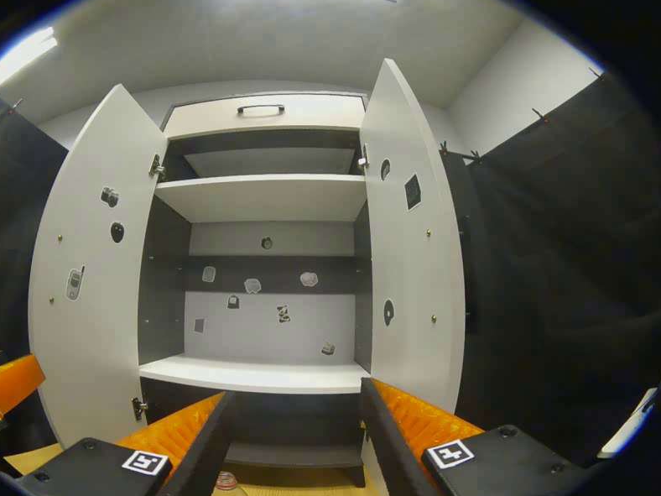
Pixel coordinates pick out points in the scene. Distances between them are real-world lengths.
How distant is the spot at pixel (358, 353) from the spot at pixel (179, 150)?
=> 0.786 m
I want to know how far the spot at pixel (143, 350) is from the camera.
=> 0.425 m
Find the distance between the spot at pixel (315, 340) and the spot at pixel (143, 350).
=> 0.468 m
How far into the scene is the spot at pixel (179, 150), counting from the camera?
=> 0.581 m
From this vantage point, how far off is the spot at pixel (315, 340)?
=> 0.721 m
